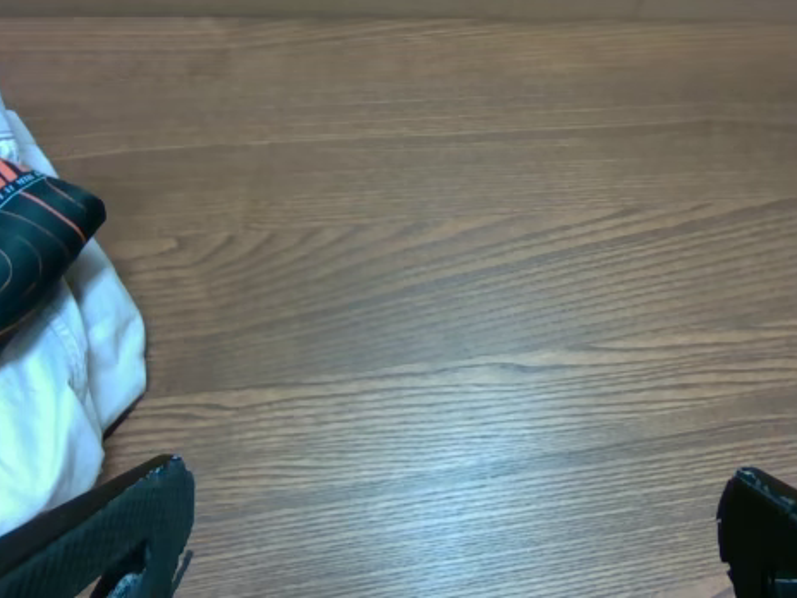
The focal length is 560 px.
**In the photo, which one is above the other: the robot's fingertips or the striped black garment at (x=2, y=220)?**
The striped black garment at (x=2, y=220) appears above the robot's fingertips in the photo.

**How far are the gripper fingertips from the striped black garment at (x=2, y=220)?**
304 mm, roughly.

